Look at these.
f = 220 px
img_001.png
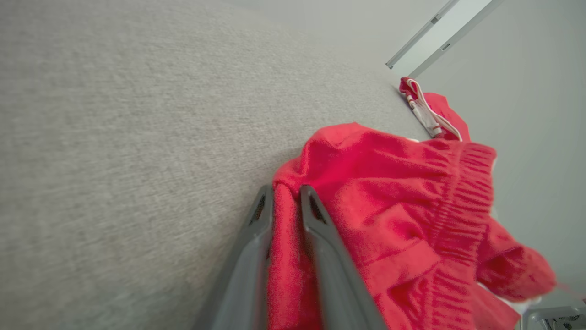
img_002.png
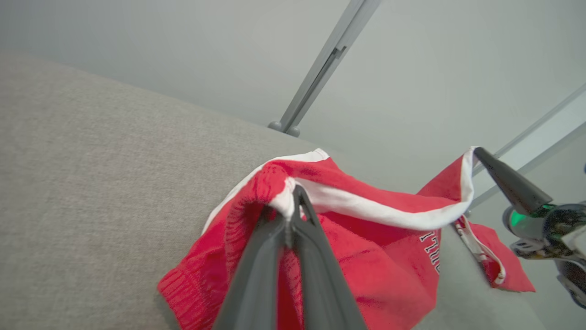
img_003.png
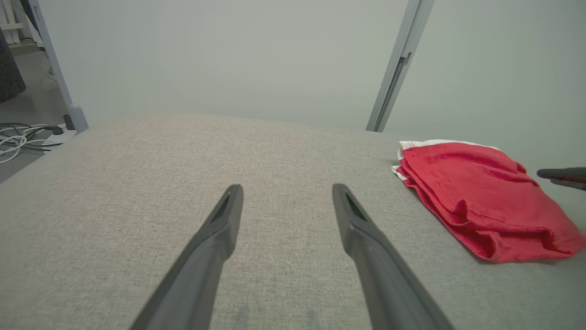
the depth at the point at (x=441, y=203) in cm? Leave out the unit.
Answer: 24.8
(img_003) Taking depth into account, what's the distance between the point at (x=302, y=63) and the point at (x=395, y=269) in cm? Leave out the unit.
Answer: 68.5
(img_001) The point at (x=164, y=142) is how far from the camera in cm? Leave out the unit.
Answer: 10.6
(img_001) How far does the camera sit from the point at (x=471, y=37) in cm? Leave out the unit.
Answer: 88.4
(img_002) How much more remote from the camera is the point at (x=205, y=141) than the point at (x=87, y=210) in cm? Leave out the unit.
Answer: 11.1
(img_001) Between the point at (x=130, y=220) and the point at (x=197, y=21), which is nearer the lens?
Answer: point at (x=130, y=220)
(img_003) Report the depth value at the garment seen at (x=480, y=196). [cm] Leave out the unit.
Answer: 24.7
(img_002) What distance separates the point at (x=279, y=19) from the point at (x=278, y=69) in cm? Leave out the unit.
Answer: 11.1
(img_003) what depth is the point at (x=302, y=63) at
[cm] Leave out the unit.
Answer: 65.1
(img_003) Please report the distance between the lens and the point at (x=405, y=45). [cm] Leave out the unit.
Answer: 63.6
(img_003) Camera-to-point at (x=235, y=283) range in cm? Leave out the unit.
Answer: 16.7
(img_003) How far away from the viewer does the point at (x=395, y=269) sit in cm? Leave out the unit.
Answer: 6.3
